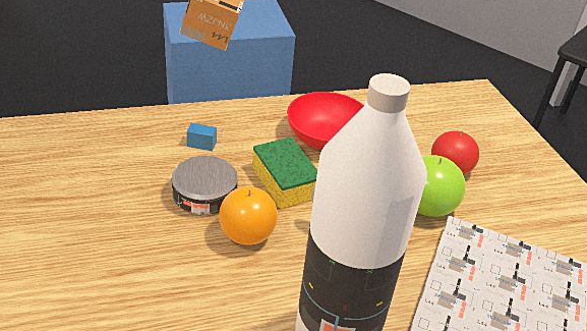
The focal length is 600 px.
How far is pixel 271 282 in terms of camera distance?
27.10 inches

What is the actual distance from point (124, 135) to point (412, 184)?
525 mm

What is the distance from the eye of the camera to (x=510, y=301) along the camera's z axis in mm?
670

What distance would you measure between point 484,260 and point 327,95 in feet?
1.14

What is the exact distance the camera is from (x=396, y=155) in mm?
458

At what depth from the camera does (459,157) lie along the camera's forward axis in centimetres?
82.2

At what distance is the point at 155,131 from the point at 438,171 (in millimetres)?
410

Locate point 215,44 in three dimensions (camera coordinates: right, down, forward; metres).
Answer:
(-0.116, -0.180, 0.873)

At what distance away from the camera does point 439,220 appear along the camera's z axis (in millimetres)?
790

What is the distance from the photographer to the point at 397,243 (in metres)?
0.51

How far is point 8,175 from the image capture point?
2.564 feet

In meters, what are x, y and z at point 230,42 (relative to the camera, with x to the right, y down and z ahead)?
(-0.227, -0.443, 2.120)

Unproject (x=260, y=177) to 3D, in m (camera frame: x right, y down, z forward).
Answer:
(-0.045, 0.016, 0.814)

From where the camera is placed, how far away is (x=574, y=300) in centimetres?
67.9

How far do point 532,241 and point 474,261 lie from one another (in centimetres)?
11.3

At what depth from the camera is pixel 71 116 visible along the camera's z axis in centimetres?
89.1
